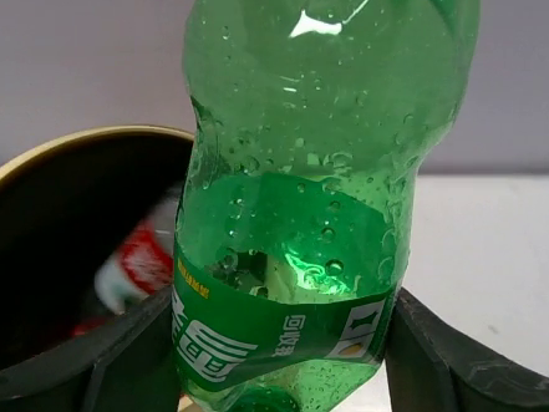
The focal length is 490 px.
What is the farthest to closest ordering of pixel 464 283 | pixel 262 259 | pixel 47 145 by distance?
pixel 464 283
pixel 47 145
pixel 262 259

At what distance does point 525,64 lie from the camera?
0.51 m

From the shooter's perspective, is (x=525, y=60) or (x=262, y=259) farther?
(x=525, y=60)

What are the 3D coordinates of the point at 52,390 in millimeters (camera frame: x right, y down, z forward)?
(-32, 27, 70)

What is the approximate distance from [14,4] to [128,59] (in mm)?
109

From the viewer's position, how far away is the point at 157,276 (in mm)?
379

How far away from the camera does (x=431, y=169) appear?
654 millimetres

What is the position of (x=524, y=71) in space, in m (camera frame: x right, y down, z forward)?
(0.270, -0.145, 0.519)

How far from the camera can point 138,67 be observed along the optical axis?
0.54 metres

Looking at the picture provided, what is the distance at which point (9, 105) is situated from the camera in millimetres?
593

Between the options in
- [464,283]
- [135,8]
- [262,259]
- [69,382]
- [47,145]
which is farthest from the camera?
[464,283]

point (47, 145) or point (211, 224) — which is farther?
point (47, 145)

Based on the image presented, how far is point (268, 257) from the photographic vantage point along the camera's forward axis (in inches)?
4.03

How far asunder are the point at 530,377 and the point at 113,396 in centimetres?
7.3

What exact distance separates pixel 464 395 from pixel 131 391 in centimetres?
6.5

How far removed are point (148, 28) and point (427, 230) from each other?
0.39 metres

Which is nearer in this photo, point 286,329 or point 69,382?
point 69,382

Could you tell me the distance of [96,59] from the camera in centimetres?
53.4

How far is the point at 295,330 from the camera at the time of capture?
0.10 metres

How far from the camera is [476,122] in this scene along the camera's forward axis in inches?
22.88

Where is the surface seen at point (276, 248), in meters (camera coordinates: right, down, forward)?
(0.001, 0.009, 0.103)

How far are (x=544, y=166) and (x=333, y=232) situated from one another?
64.2 centimetres

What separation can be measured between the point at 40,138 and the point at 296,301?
0.62 m
